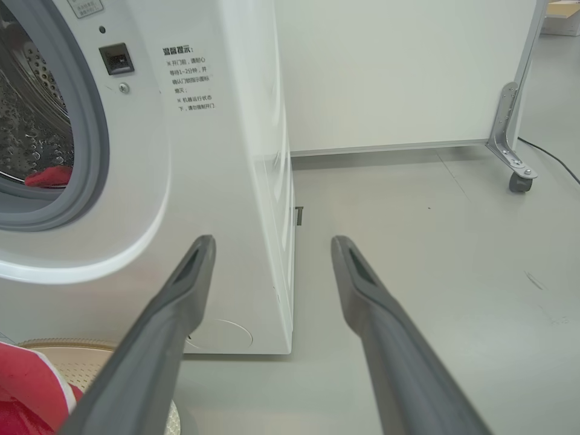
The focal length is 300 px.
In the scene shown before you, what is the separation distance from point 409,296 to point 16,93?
0.86 meters

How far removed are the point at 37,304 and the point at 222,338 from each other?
27.5 cm

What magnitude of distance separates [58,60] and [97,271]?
0.24 metres

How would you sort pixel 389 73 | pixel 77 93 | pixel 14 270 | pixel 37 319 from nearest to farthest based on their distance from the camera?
pixel 77 93, pixel 14 270, pixel 37 319, pixel 389 73

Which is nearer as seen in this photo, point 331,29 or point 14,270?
point 14,270

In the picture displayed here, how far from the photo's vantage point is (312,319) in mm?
546

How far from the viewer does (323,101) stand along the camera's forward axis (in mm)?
820

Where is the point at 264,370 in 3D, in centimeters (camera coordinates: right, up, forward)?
(-4.1, -25.2, 47.3)

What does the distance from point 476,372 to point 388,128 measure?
2.069 ft

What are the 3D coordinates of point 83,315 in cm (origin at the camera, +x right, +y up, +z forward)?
(-30.7, -14.5, 40.2)

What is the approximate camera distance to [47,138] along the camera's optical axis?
54.7cm

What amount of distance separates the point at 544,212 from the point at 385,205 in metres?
0.36

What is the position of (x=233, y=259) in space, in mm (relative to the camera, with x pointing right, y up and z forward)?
(-65, -48, 333)

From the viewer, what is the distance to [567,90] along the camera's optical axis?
136.4 cm

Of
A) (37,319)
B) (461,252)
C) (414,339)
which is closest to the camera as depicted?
(414,339)

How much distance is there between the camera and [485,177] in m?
0.88

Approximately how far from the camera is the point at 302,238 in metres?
0.73

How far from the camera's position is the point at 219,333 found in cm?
43.2

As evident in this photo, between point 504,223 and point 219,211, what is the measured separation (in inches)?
27.86

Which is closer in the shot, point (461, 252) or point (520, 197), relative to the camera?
point (461, 252)

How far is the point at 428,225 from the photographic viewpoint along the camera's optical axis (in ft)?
2.42

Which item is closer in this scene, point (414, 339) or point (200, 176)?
point (414, 339)

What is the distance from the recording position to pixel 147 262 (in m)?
0.34
